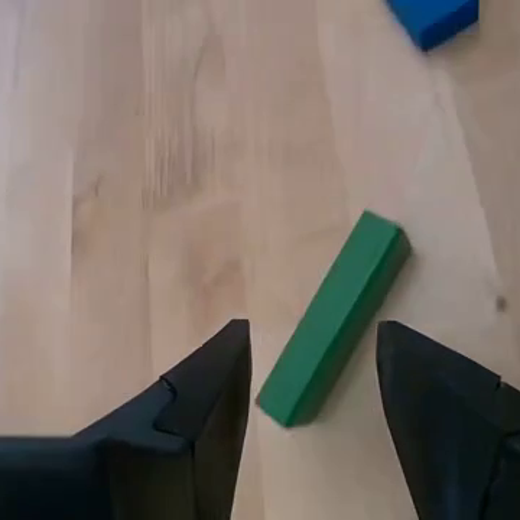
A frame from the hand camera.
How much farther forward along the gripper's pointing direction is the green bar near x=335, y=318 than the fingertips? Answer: 3.9 cm.
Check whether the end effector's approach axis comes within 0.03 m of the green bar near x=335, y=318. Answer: Yes.
